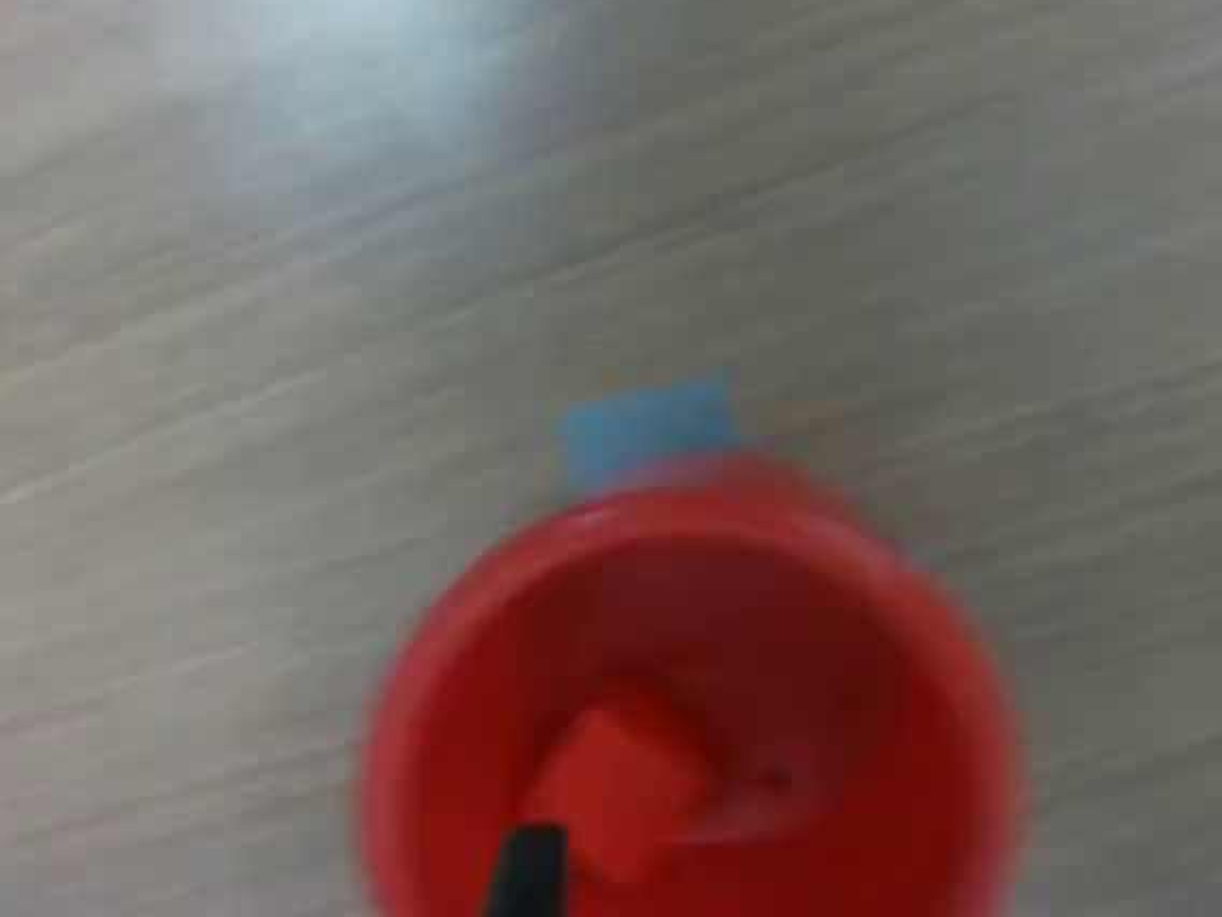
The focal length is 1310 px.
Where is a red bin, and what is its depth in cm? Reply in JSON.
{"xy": [717, 584], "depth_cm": 25.6}
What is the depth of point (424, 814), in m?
0.204
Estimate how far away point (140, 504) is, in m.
0.265
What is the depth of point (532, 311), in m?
0.255
